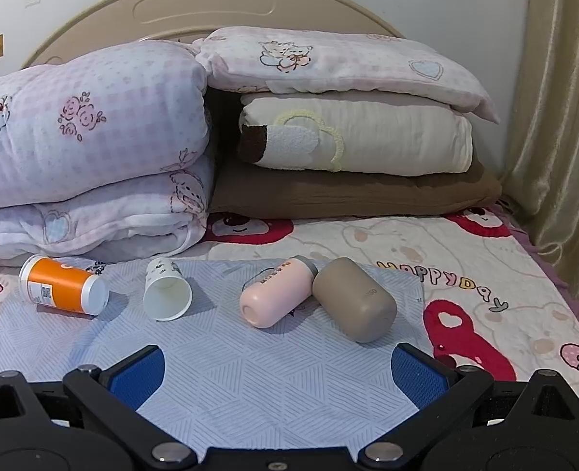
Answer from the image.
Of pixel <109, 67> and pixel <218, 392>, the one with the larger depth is pixel <109, 67>.
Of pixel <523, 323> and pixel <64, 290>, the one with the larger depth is pixel <523, 323>.
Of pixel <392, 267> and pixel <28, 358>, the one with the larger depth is pixel <392, 267>.
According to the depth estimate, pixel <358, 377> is 41.9 cm from the camera.
